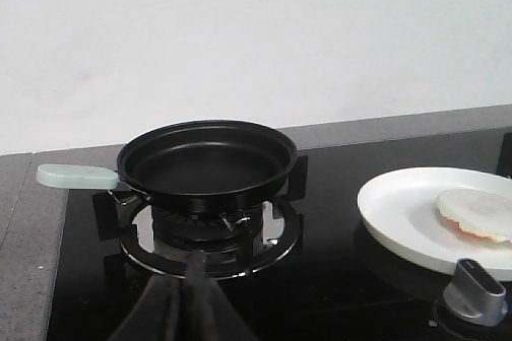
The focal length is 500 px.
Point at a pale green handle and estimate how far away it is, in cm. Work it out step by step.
Location: (63, 176)
Endpoints: (36, 175), (118, 179)
Span in the image = √((118 - 36)² + (179 - 175)²) = 82 px
Real span ≈ 6.2 cm
Distance from the camera = focal length · real span / span in the image = 500 · 6.2 / 82 = 37.8 cm
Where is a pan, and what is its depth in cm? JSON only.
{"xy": [212, 167], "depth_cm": 50.6}
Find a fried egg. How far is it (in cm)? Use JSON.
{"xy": [482, 213], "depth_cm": 48.1}
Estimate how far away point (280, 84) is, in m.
0.734
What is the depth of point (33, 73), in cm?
67.5
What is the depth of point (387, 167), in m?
0.618
